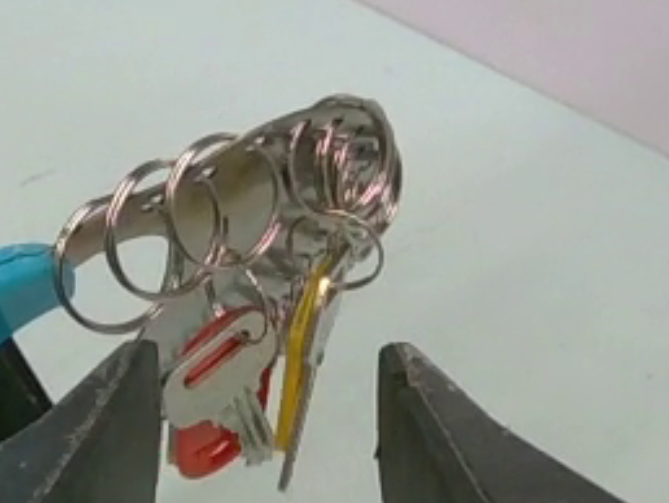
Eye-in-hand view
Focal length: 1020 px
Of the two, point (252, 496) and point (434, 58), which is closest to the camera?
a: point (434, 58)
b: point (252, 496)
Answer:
b
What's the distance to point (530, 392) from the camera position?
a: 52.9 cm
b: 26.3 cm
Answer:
a
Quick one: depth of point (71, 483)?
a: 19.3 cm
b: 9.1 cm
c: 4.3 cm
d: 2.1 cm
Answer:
b
